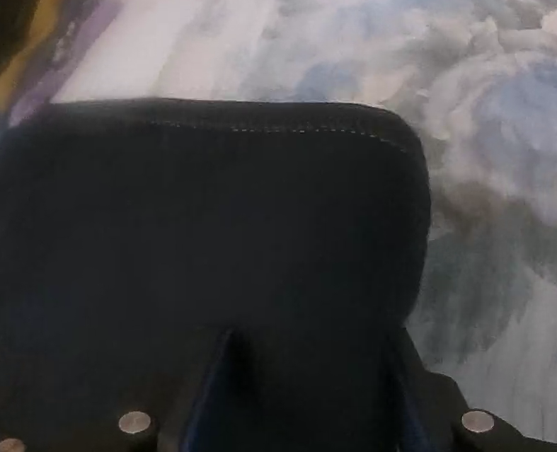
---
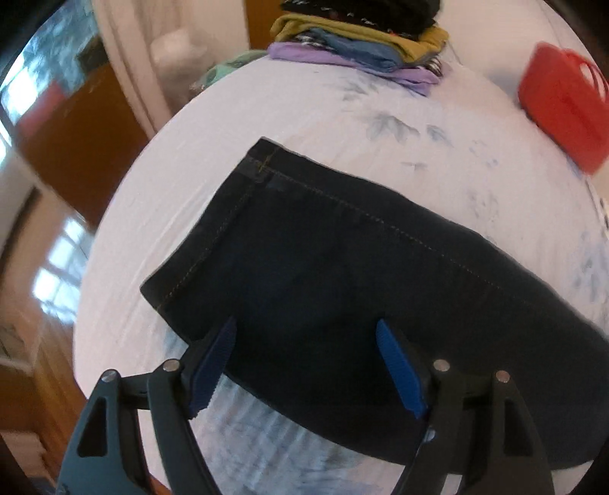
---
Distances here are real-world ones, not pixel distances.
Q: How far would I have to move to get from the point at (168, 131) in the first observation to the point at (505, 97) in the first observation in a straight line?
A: around 5.2 inches
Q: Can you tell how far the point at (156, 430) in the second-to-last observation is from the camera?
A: around 2.9 inches
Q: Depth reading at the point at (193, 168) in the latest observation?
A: around 6.8 inches
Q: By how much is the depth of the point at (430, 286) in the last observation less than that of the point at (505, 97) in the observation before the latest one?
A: 1.1 inches
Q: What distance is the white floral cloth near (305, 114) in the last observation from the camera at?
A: around 7.8 inches
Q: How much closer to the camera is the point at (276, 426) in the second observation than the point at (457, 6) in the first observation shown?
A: 3.6 inches
